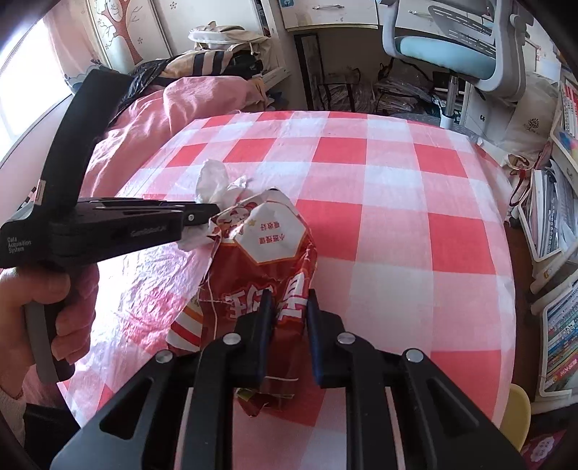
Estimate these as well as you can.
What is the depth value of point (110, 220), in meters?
Roughly 0.074 m
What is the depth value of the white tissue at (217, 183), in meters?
Roughly 0.190 m
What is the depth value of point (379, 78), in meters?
Roughly 0.997 m
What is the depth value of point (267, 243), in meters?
Roughly 0.122 m
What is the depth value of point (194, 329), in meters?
Roughly 0.110 m
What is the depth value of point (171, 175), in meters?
Roughly 0.268 m
